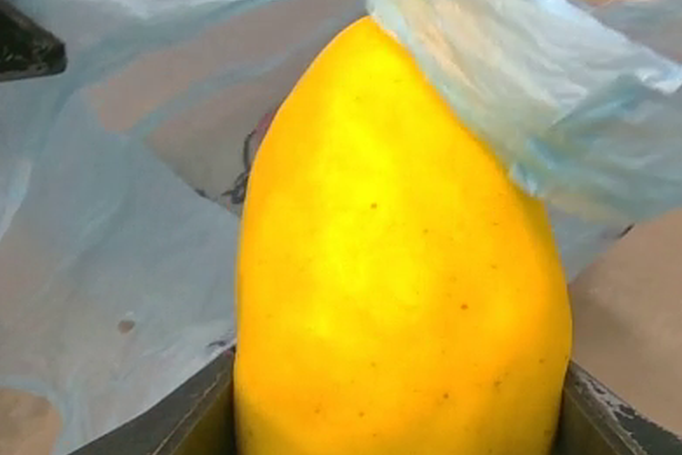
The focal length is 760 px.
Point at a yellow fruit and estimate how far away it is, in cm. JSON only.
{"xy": [405, 316], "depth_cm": 11.2}
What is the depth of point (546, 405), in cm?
12.0
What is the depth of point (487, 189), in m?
0.12
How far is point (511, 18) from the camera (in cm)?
12.1
